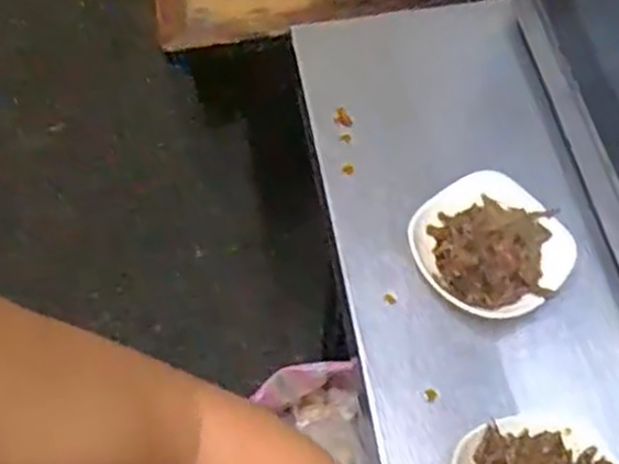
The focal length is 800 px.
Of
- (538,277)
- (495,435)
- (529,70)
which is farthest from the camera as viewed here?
(529,70)

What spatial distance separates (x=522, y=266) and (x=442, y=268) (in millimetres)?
55

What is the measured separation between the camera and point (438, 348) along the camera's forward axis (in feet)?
1.795

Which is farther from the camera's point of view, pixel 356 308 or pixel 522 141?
pixel 522 141

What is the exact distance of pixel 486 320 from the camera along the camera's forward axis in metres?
0.547

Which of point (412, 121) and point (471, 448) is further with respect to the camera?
point (412, 121)

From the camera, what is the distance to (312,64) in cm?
71.7

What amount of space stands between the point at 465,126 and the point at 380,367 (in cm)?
29.3

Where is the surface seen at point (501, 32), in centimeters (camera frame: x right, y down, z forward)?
(17.0, -17.7, 71.3)

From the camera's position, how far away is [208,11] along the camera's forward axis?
792 millimetres

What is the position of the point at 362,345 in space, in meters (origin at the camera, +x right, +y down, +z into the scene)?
(0.037, 0.081, 0.566)

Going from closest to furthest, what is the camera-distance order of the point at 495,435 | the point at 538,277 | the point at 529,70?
the point at 495,435 → the point at 538,277 → the point at 529,70

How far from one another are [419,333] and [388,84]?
276 millimetres

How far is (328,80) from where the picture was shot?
0.729m

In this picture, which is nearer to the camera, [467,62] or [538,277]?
[538,277]

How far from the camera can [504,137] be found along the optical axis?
0.748 meters

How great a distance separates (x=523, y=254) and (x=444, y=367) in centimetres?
9.7

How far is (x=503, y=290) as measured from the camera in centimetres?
55.2

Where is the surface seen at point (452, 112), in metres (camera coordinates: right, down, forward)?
(0.133, -0.111, 0.750)

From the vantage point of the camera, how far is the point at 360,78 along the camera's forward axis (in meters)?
0.733

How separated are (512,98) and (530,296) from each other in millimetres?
246

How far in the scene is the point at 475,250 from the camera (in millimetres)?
562
